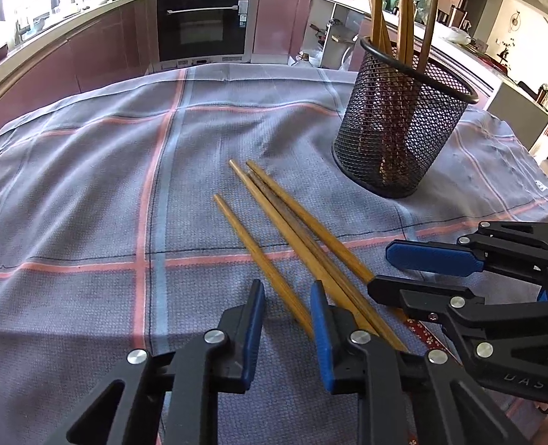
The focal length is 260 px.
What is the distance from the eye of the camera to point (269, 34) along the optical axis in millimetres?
1844

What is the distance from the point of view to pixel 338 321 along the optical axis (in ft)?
0.292

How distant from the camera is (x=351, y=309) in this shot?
121 mm

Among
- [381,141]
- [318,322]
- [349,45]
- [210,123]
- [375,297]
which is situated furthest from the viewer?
[349,45]

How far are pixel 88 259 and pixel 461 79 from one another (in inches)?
11.18

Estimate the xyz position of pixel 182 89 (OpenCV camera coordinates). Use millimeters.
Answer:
(-97, -139, 232)

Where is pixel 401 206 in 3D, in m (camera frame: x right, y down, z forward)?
(0.094, -0.012, 0.173)

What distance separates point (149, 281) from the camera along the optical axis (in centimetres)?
12.3

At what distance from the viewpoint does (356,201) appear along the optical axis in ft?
0.560

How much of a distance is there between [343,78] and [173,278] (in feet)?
1.004

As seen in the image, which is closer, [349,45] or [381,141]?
[381,141]

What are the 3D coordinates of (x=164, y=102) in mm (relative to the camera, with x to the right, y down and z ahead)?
(-110, -119, 218)

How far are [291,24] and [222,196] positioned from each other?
238.8 centimetres

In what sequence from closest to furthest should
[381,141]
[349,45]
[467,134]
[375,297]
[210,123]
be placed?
[375,297] < [381,141] < [210,123] < [467,134] < [349,45]

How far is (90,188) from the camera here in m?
0.148

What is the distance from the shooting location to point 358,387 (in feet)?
0.203

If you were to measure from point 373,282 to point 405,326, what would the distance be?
3.7cm

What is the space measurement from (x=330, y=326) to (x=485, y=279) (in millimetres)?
153

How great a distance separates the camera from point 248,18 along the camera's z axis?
5.481 feet

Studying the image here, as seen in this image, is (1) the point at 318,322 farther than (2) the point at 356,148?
No

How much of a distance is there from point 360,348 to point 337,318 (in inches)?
0.83

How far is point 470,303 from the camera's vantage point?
0.273 feet

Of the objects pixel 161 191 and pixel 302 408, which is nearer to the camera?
pixel 302 408
